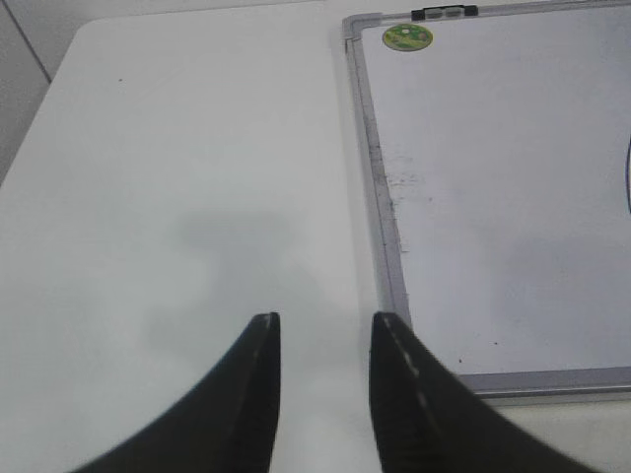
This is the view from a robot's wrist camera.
Distance, the surface at (x=286, y=377) to the surface at (x=510, y=312)? (in centimeters)
15.9
Distance, the surface at (x=547, y=258) to the surface at (x=479, y=54)? (in centimeters)
25.9
Distance, the surface at (x=183, y=156) to the surface at (x=534, y=77)? (in centimeters)
35.5
Camera distance of the surface at (x=547, y=258)? (in centimeters)
35.9
Depth-wise, the surface at (x=286, y=377) or the surface at (x=626, y=23): which comes first?
surface at (x=286, y=377)
Compute the depth of the surface at (x=510, y=312) in camera coordinates. (in centimeters)
33.5
